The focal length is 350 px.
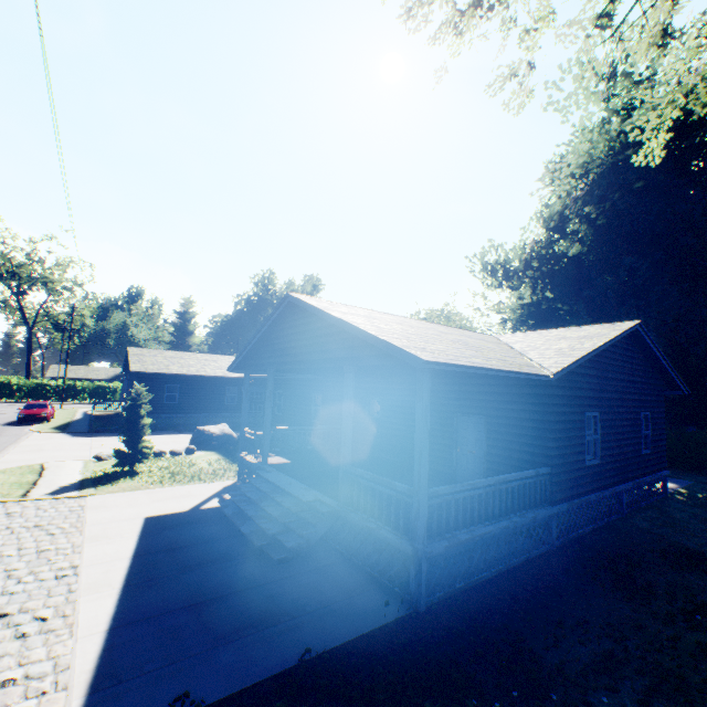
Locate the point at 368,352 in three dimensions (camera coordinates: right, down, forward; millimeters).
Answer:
(346, -13, 8211)

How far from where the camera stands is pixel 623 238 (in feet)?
73.2

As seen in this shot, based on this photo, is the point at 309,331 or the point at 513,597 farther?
the point at 309,331

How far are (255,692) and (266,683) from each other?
7.1 inches

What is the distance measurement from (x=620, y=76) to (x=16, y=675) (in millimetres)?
33510

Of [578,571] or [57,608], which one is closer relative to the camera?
[57,608]

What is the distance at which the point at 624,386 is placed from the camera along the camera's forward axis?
12.8 meters

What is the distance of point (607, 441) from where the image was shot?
1166 cm

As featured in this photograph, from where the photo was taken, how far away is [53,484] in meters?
12.4

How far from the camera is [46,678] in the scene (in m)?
4.61

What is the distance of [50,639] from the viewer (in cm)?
530

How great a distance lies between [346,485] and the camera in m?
8.58

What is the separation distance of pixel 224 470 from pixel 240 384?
59.9 feet

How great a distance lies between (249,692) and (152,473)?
40.6 feet

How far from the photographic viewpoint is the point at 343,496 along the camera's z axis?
850 centimetres

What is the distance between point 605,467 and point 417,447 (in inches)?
342

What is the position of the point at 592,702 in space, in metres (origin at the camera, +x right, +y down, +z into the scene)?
(3.15, 4.59, 4.66)

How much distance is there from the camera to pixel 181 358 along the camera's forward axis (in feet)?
109

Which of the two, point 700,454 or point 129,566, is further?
point 700,454

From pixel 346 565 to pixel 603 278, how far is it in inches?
1061

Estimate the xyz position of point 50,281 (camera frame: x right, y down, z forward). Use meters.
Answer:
(-50.02, -11.94, 58.31)

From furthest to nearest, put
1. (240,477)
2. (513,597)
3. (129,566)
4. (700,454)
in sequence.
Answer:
(700,454) → (240,477) → (129,566) → (513,597)

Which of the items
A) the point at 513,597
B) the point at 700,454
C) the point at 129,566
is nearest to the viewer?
the point at 513,597
